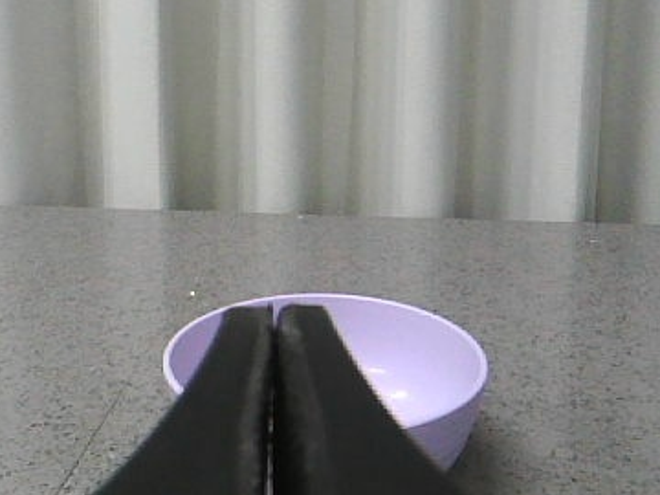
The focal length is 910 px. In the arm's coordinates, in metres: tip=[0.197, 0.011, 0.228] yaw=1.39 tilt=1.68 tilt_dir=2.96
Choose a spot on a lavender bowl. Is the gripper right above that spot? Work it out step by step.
Lavender bowl: at (422, 365)
Where the gripper would land: below the image
Offset right in the image ≈ 0.067 m
Offset up in the image ≈ 0.261 m
Image right, in the arm's axes = (cos(yaw), sin(yaw)) = (cos(1.39), sin(1.39)) = (0.180, 0.984)
Image up, in the arm's axes = (-sin(yaw), cos(yaw)) = (-0.984, 0.180)
Move = offset right · image right + offset up · image up = 0.067 · (0.180, 0.984) + 0.261 · (-0.984, 0.180) = (-0.245, 0.113) m
Goal = tip + move = (0.197, 0.011) + (-0.245, 0.113) = (-0.048, 0.124) m
Length of the move = √((-0.245)² + 0.113²) = 0.270 m
Lined up (within 0.02 m)? 0.270 ≥ 0.02, so no
